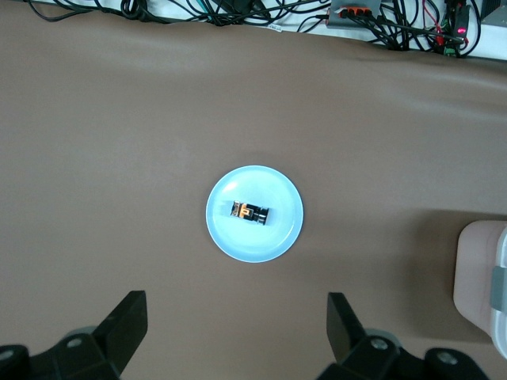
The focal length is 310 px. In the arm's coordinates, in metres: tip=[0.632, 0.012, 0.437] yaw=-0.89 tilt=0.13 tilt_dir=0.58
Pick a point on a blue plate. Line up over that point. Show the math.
Blue plate: pixel (250, 241)
Where the gripper would land: (248, 233)
Offset right in the picture: about 0.004 m
Offset up in the picture: about -0.017 m
Picture right, in the arm's axes = (cos(yaw), sin(yaw)) = (cos(-0.89), sin(-0.89)) = (0.629, -0.777)
Picture up, in the arm's axes = (-sin(yaw), cos(yaw)) = (0.777, 0.629)
Move = offset right * picture right + offset up * picture up = 0.004 * (0.629, -0.777) + (-0.017) * (0.777, 0.629) = (-0.011, -0.014) m
New position = tip + move = (0.632, 0.012) + (-0.011, -0.014) = (0.621, -0.002) m
Length of the move = sqrt((-0.011)^2 + (-0.014)^2) = 0.018 m
Lined up already (within 0.02 m)? 0.018 < 0.02, so yes
